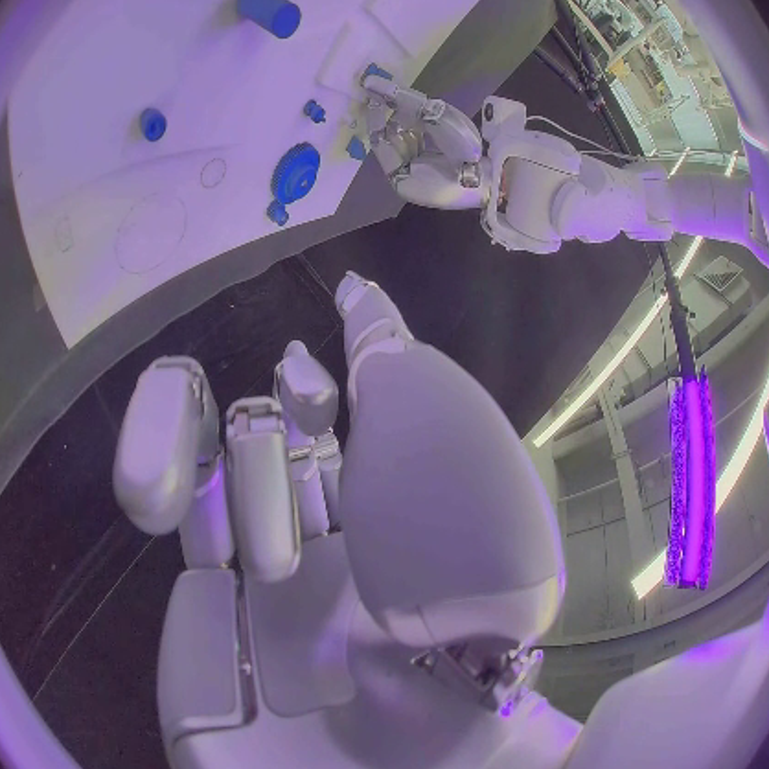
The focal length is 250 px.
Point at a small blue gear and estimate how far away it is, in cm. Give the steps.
Pixel: (297, 172)
Endpoints: (281, 203), (310, 144)
Span in the image = √((310 - 281)² + (203 - 144)²) = 66 px
True span ≈ 6.0 cm
Distance = focal length × true span / span in the image = 250 × 6.0 / 66 = 22.7 cm
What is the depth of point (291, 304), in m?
0.856
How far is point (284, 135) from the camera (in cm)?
18.0
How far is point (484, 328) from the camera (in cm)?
101.1
